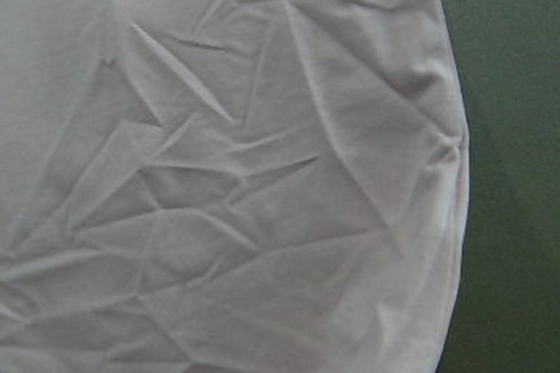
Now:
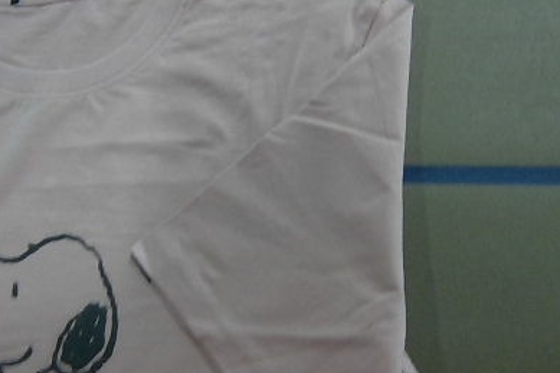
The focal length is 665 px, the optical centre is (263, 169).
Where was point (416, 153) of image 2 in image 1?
out of view
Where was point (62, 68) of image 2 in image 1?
out of view
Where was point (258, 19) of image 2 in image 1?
out of view
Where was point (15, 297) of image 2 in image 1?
out of view
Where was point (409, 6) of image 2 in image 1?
out of view
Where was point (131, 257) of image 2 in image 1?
out of view
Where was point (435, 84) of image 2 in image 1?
out of view
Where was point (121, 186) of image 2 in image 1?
out of view
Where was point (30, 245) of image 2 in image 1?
out of view
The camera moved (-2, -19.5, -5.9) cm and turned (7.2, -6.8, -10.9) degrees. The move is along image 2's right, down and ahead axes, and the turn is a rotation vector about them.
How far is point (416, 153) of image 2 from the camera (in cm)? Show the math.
Match in image 1: out of view, so can't triangulate
Estimated depth ≈ 35.0 cm
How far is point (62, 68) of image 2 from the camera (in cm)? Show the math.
Match in image 1: out of view, so can't triangulate
Estimated depth ≈ 41.8 cm
